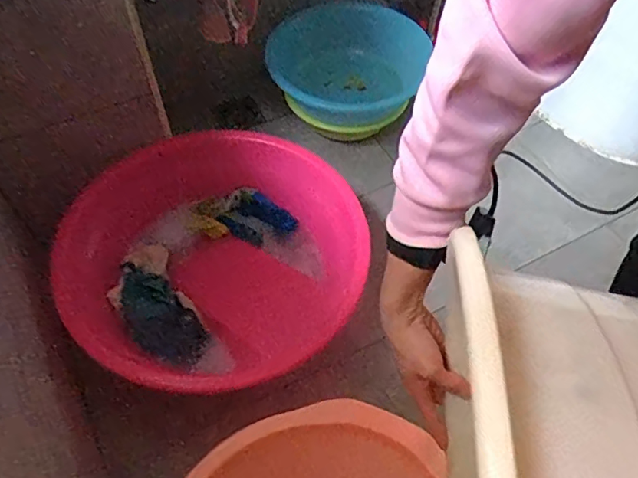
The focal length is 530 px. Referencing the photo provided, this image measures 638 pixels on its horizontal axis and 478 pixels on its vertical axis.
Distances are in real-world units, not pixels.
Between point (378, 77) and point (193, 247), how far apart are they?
2.068 ft

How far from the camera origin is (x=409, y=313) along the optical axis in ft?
1.723

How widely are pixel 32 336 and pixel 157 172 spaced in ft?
1.182

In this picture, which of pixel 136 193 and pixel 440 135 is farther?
pixel 136 193

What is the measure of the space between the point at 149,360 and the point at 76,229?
0.891ft

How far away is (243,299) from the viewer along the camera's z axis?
2.974 feet

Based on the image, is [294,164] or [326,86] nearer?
[294,164]

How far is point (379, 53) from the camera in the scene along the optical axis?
124.4 centimetres

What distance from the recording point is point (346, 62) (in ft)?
3.958

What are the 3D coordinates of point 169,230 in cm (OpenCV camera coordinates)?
(-27.3, -1.5, 96.2)

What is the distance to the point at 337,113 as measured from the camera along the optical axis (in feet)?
3.589

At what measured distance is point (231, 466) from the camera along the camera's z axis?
640 mm

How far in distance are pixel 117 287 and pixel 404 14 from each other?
35.33 inches

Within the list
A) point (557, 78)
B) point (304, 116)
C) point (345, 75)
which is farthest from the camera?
point (345, 75)

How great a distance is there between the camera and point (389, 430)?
0.669 metres

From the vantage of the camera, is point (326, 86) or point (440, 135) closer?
point (440, 135)

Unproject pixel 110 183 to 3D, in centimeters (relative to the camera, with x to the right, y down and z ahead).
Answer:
(-35.8, -9.6, 90.6)

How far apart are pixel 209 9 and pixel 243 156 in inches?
9.88

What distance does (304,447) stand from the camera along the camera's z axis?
660 mm

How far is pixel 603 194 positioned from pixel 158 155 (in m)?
0.955

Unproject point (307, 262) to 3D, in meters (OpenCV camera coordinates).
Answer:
(-0.020, 0.043, 0.969)

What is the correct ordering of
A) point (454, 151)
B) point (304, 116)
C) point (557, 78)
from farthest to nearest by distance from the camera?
1. point (304, 116)
2. point (454, 151)
3. point (557, 78)

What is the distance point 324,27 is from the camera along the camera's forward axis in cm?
113.5
